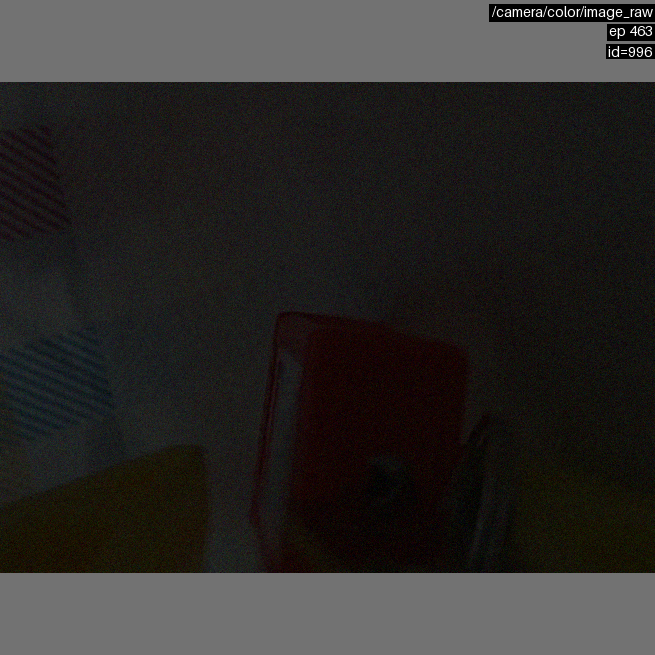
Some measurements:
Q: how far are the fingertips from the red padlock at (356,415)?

17mm.

